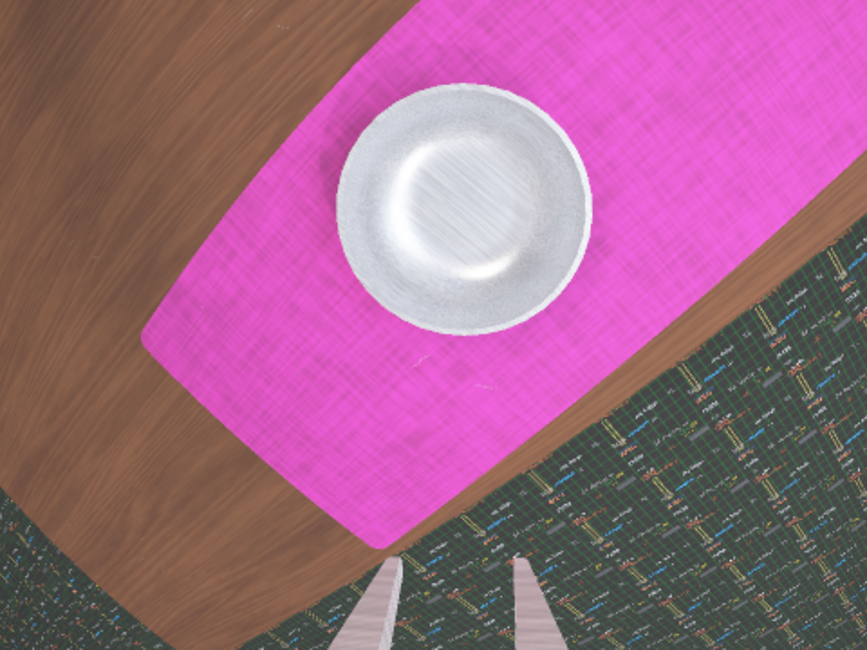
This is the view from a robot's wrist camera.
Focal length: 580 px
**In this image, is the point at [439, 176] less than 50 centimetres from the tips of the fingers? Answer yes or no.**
yes

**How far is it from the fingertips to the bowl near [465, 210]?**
roughly 21.9 centimetres

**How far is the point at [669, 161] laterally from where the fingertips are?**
Looks like 9.9 centimetres to the right.

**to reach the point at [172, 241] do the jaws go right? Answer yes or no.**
no

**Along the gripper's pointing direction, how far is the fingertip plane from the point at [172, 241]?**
22.3 centimetres.

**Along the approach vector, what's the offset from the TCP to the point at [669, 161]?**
Something like 21.6 centimetres.

